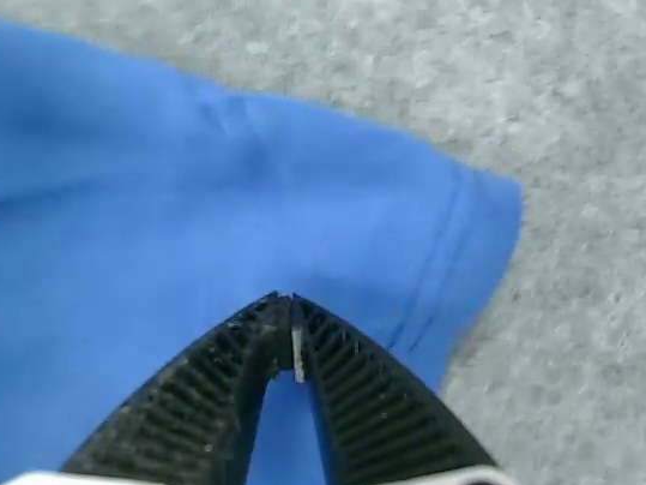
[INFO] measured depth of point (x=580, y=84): 0.174 meters
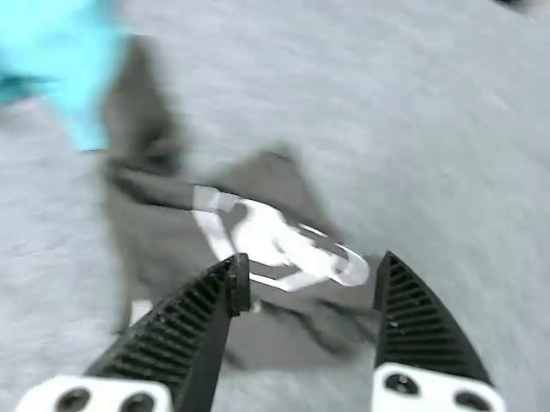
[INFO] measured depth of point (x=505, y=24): 0.403 meters
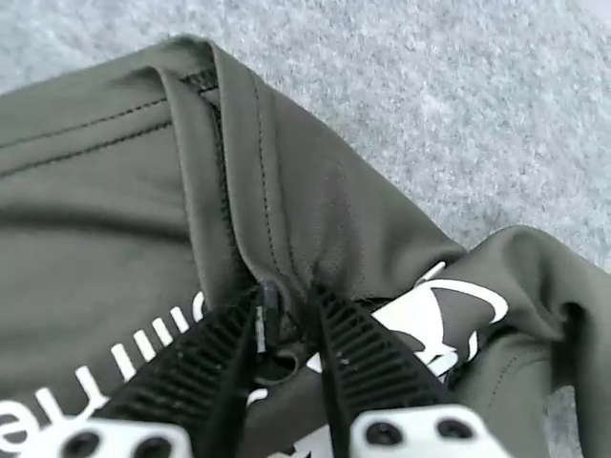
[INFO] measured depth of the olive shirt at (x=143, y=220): 0.115 meters
